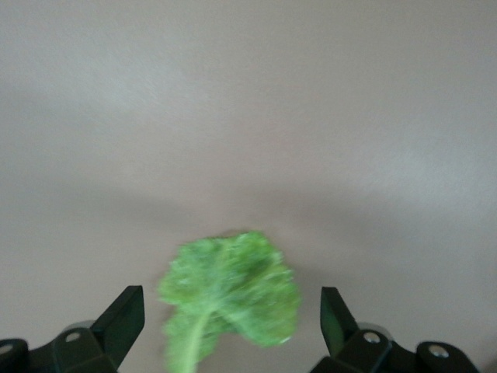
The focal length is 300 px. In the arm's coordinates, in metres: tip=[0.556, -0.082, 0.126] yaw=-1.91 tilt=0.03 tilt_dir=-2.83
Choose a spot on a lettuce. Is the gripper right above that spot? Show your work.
Lettuce: at (230, 284)
Spot straight below the gripper: (237, 242)
Gap right in the image: about -0.008 m
Gap up in the image: about -0.038 m
Image right, in the arm's axes = (cos(yaw), sin(yaw)) = (cos(-1.91), sin(-1.91)) = (-0.333, -0.943)
Image up, in the arm's axes = (-sin(yaw), cos(yaw)) = (0.943, -0.333)
Move = gap right * image right + gap up * image up = -0.008 * (-0.333, -0.943) + (-0.038) * (0.943, -0.333) = (-0.033, 0.020) m
Goal = tip + move = (0.556, -0.082) + (-0.033, 0.020) = (0.523, -0.062) m
Distance to move = sqrt((-0.033)^2 + 0.020^2) = 0.039 m
Lined up (within 0.02 m)? 0.039 >= 0.02, so no
